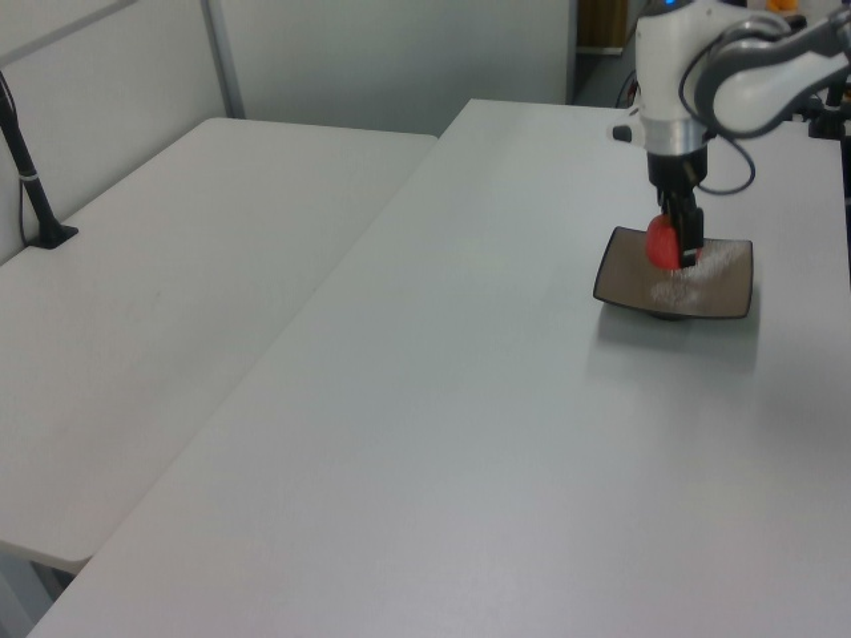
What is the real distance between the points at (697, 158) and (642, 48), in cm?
16.4
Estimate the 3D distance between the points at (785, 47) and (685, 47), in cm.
12.1
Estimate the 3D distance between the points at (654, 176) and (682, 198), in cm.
4.7
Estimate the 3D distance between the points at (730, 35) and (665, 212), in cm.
29.2
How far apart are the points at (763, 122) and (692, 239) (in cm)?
23.1
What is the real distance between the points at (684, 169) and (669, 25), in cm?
19.0
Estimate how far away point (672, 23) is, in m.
0.926
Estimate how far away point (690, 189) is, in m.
1.060
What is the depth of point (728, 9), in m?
0.936
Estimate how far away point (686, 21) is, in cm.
92.4
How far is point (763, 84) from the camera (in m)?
0.853
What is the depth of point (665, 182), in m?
1.061
